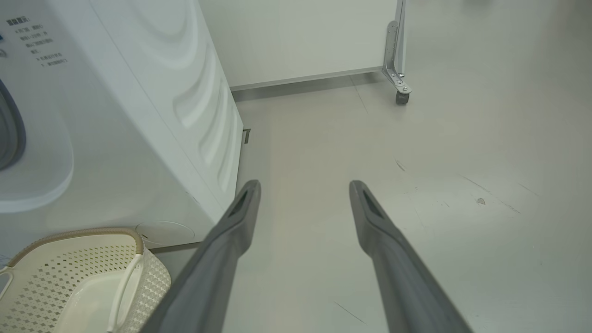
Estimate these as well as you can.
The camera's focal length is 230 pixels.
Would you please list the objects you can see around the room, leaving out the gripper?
There is a white washing machine, a cream plastic basket with holes, and a white panel on a metal stand with a caster wheel.
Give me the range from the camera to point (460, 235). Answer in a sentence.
Point (460, 235) appears at a camera distance of 18.6 inches.
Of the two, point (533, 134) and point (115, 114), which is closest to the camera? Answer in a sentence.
In the depth comparison of point (533, 134) and point (115, 114), the closer one is point (115, 114).
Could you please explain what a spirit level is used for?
A spirit level is used to check whether a surface is perfectly horizontal or vertical.
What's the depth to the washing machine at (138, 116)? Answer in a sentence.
The distance between the lens and the washing machine at (138, 116) is 10.8 inches.
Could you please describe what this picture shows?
The picture looks down past two dark gripper fingers at a pale grey floor, with a white washing machine and a cream basket on the left and a white panel on a wheeled stand in the background.
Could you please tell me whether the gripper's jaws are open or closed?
They are open.
